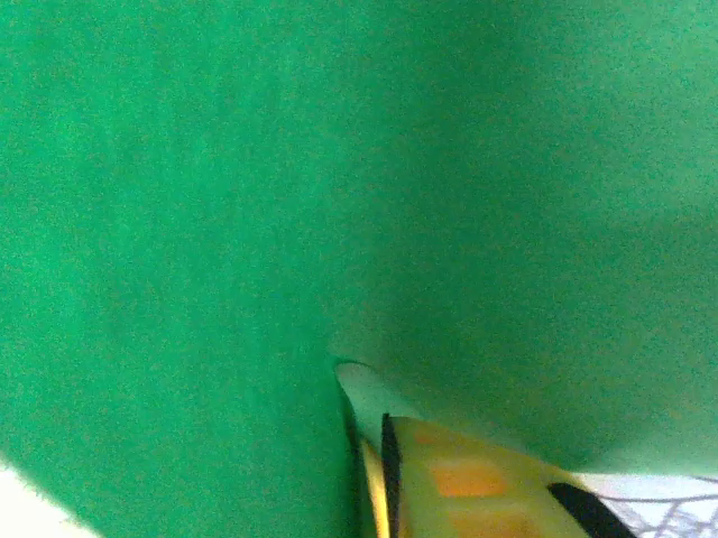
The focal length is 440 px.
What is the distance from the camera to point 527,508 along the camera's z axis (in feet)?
0.186

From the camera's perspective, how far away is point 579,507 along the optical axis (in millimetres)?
56

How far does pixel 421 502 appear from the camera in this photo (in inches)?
2.28
